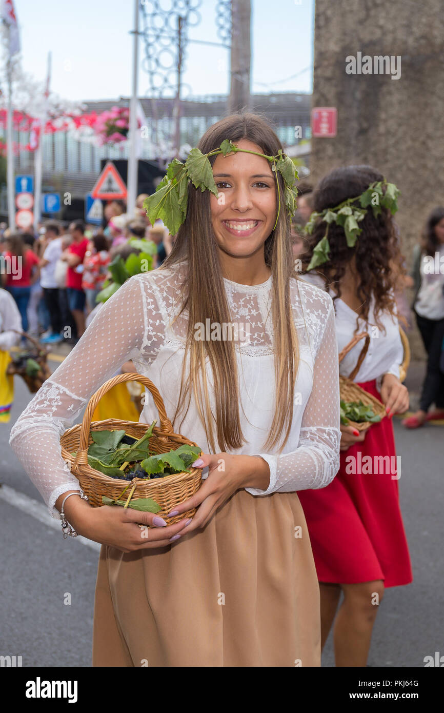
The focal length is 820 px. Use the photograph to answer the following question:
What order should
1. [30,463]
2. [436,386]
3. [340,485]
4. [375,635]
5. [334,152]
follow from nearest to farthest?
[30,463] → [340,485] → [375,635] → [436,386] → [334,152]

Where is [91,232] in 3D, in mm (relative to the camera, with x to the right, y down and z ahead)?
(-2301, -2193, 14406)

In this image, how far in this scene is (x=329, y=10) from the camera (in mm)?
10914

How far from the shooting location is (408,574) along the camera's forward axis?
3236mm

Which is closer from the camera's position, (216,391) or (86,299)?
(216,391)

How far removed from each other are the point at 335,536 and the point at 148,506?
1417 mm

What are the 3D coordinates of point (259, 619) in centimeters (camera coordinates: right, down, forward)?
(10, 67, 208)

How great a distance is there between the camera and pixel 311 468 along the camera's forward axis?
213 centimetres

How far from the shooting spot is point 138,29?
1311 centimetres

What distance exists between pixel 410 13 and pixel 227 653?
10.4m

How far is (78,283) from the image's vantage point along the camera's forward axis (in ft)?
43.0

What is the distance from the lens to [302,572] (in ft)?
7.18

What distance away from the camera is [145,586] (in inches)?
78.9

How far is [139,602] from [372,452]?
154 cm

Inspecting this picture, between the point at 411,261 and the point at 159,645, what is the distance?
9494 mm

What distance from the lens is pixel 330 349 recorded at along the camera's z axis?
7.50ft

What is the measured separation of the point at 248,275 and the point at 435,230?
619cm

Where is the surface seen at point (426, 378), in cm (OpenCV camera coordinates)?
(204, 22, 812)

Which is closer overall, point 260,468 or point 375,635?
point 260,468

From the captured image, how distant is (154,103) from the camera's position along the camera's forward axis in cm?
1206

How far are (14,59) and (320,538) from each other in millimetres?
21364

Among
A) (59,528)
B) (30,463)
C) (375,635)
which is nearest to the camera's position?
(30,463)

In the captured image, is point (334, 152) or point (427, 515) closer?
point (427, 515)
